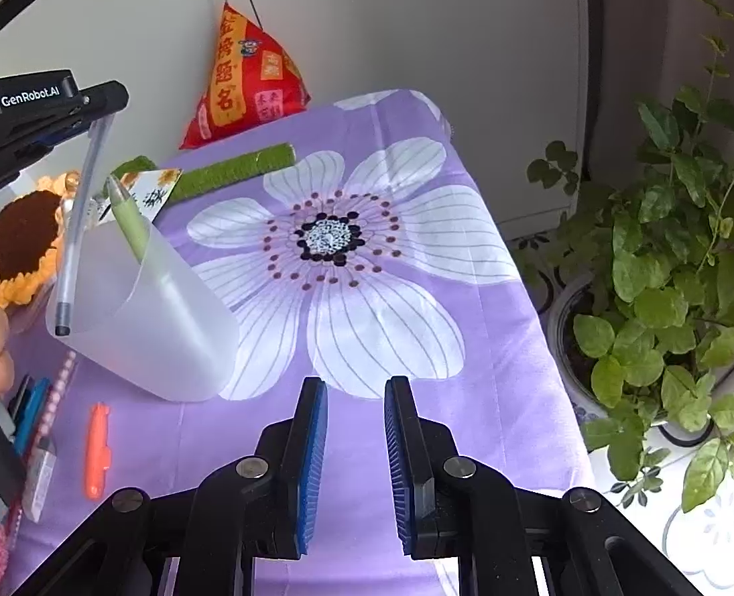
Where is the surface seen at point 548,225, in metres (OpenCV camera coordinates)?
(0.418, -0.163, 0.876)

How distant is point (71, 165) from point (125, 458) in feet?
2.155

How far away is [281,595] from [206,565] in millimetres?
136

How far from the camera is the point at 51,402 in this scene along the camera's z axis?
24.1 centimetres

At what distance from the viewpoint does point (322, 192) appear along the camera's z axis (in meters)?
0.316

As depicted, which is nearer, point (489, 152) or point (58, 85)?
point (58, 85)

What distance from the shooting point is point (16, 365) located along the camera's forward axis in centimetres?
28.8

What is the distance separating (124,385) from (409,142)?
294mm

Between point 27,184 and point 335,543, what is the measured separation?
2.738ft

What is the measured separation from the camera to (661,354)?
0.389m

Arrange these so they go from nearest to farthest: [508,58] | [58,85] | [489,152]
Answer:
[58,85] → [508,58] → [489,152]

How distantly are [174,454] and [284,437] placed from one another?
155 millimetres

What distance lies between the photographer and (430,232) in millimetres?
267

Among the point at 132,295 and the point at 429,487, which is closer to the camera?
the point at 429,487

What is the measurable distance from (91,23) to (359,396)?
659 mm

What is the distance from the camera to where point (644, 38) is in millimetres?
460

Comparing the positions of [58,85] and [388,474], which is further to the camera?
[388,474]

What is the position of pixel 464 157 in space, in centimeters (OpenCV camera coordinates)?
(18.1, -25.7, 71.9)

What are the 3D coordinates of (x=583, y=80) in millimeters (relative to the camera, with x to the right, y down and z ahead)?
(403, -394, 609)

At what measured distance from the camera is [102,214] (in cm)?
33.3

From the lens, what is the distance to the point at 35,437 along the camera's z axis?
223 mm

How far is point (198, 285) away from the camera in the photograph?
20.3cm

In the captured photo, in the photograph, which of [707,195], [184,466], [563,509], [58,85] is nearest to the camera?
[563,509]
